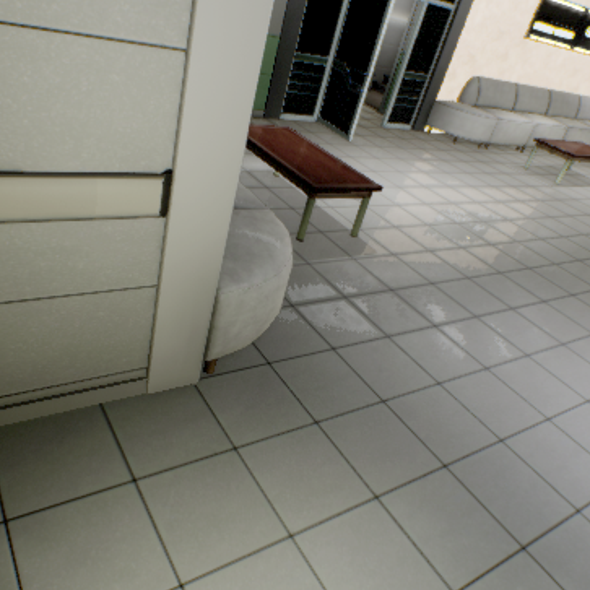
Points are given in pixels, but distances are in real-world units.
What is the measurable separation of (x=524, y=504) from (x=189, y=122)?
2.41 meters

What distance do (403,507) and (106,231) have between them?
5.97 ft

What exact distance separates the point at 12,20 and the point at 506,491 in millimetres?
2889

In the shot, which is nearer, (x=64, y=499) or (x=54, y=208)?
(x=54, y=208)

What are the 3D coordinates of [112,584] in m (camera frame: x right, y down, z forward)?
(-0.66, 1.04, 1.80)

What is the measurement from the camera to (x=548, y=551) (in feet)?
8.01

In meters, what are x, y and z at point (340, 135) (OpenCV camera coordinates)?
(0.68, -2.45, 8.17)

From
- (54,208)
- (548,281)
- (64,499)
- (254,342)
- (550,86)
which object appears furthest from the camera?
(550,86)

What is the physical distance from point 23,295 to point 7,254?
19 cm

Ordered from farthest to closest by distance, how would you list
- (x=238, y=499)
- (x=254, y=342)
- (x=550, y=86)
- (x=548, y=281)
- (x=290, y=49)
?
(x=550, y=86) > (x=290, y=49) > (x=548, y=281) > (x=254, y=342) > (x=238, y=499)

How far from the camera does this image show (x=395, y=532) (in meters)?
2.31

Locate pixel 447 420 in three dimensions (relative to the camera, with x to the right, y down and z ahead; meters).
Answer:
(0.89, 0.74, 3.07)

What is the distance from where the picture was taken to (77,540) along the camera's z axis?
74.9 inches

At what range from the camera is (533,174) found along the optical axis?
9266 mm

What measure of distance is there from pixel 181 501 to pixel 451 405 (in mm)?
1777

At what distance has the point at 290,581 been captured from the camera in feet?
6.53

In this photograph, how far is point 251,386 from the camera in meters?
2.88

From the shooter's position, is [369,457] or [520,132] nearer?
[369,457]

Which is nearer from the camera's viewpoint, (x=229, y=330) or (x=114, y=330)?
(x=114, y=330)

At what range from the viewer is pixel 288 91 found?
8.07 meters

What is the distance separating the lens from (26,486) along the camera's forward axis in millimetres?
2028

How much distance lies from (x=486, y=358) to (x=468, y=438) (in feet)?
3.07

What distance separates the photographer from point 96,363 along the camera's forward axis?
2367 millimetres
